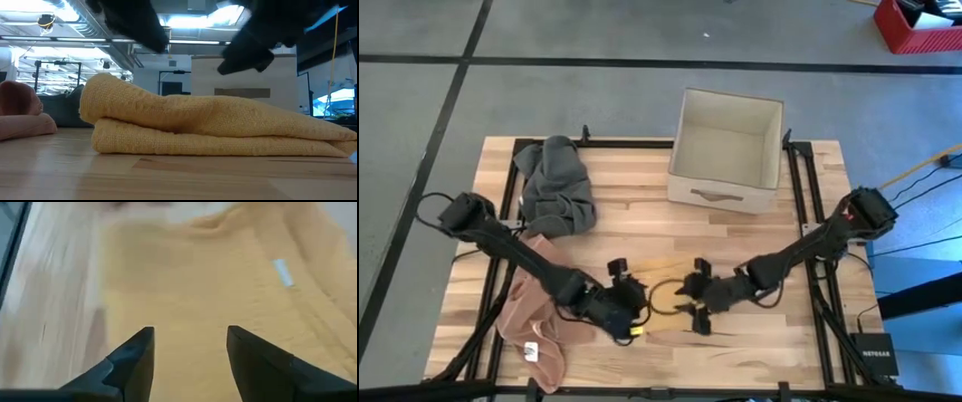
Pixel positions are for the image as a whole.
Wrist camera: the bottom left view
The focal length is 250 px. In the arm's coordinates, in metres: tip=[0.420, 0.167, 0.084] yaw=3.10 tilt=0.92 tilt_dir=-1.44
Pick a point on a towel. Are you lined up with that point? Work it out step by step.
Towel: at (214, 291)
Going straight down, the gripper lands at: (206, 382)
Error right in the picture ~ 0.014 m
Error up in the picture ~ 0.079 m
Picture right, in the arm's axes = (cos(yaw), sin(yaw)) = (cos(3.10), sin(3.10)) = (-0.999, 0.042)
Picture up, in the arm's axes = (-sin(yaw), cos(yaw)) = (-0.042, -0.999)
Move = error right * picture right + error up * picture up = 0.014 * (-0.999, 0.042) + 0.079 * (-0.042, -0.999) = (-0.017, -0.078) m
Target = tip + move = (0.420, 0.167) + (-0.017, -0.078) = (0.403, 0.089) m
Distance to move = sqrt((-0.017)**2 + (-0.078)**2) = 0.080 m
Lined up (within 0.02 m)? 0.080 >= 0.02, so no
